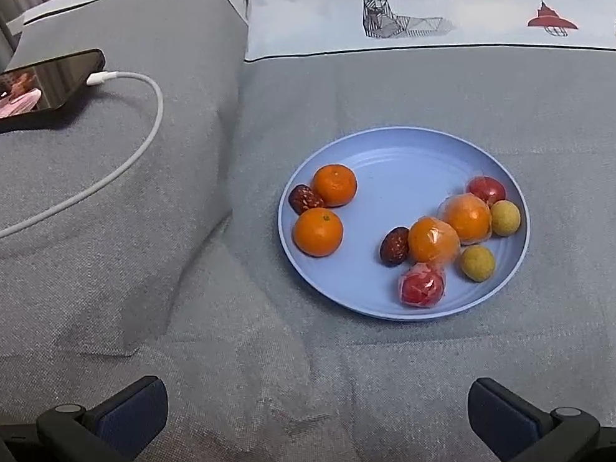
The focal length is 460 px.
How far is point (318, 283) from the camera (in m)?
0.34
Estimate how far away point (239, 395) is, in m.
0.26
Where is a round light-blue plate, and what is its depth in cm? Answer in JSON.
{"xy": [405, 169], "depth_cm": 39.5}
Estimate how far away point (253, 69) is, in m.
0.53
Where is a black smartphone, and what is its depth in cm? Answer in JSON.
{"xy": [28, 96], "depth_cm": 26.3}
